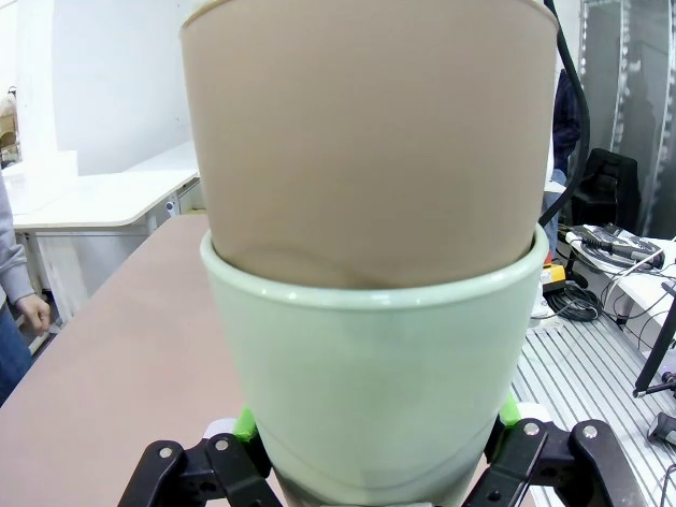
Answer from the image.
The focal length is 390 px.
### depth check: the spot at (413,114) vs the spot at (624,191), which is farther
spot at (624,191)

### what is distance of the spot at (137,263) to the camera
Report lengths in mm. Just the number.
700

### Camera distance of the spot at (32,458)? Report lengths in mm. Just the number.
276

